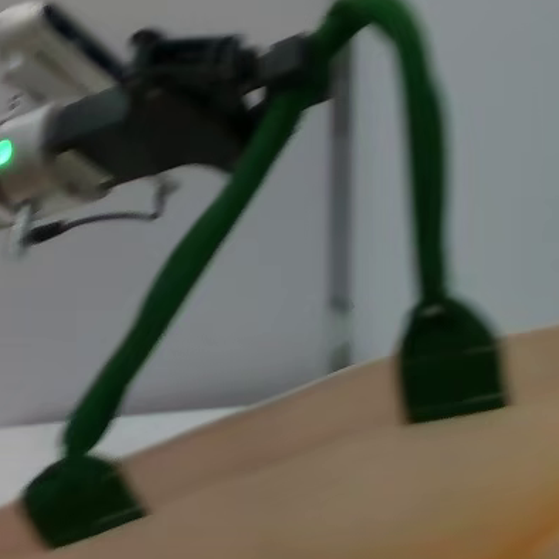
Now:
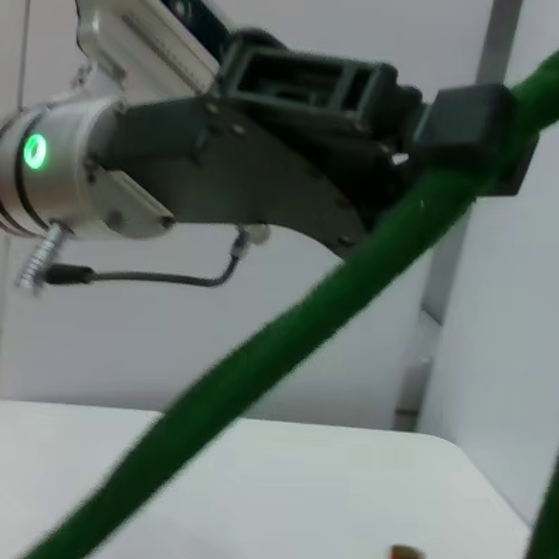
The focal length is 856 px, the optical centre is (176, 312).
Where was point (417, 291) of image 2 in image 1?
[322, 286]
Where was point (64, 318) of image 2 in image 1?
[29, 346]
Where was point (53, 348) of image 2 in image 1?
[22, 374]
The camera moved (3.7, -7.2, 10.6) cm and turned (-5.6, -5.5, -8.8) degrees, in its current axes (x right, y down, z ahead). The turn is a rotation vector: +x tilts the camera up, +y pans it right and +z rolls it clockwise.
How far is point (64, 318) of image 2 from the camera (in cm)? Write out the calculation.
Match in image 1: (29, 346)
Lens distortion: small
Corrected for the turn = (29, 346) rotated by (5.6, 5.5, 8.8) degrees = (115, 246)
Shift in y = 246 - 318 = -72 px
Pixels from centre = 246 - 312 = -66 px
Depth = (focal length × move down - pixels from centre × move ahead) / shift = (856 × (-7.2) - (-66) × 10.6) / (-72) = (-6163.2 - (-699.6)) / (-72) = -5463.6 / (-72) = 75.9 cm
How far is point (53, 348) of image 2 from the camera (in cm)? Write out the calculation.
Match in image 1: (22, 374)
Lens distortion: small
Corrected for the turn = (22, 374) rotated by (5.6, 5.5, 8.8) degrees = (104, 273)
Shift in y = 273 - 348 = -75 px
Pixels from centre = 273 - 312 = -39 px
Depth = (focal length × move down - pixels from centre × move ahead) / shift = (856 × (-7.2) - (-39) × 10.6) / (-75) = (-6163.2 - (-413.4)) / (-75) = -5749.8 / (-75) = 76.7 cm
